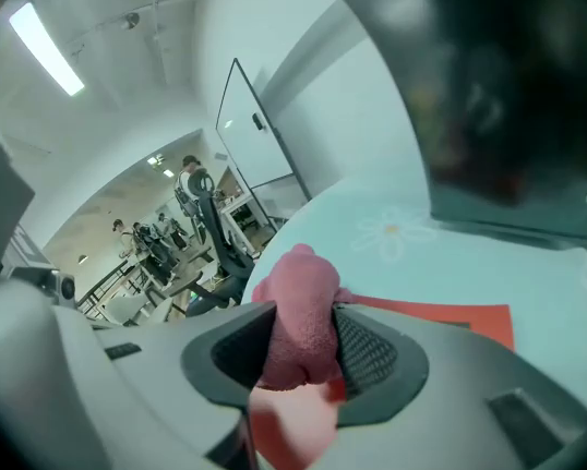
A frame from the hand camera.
Point column 159, row 272 and point column 435, row 201: which one is nearer to the camera?
(A) point column 435, row 201
(B) point column 159, row 272
Answer: A
closer to camera: point column 314, row 195 or point column 348, row 173?
(A) point column 314, row 195
(B) point column 348, row 173
Answer: B
Straight-line distance, point column 435, row 201 to point column 386, row 113?
(A) 71.6 cm
(B) 114.3 cm
(C) 182.5 cm
(D) 44.8 cm
Answer: A
In terms of distance to the camera, which is greater: point column 439, row 194 or point column 340, row 151?
(A) point column 340, row 151
(B) point column 439, row 194
Answer: A
Estimate depth: point column 386, row 113.
(A) 37.1 cm
(B) 94.3 cm
(C) 150.2 cm
(D) 59.1 cm
Answer: D
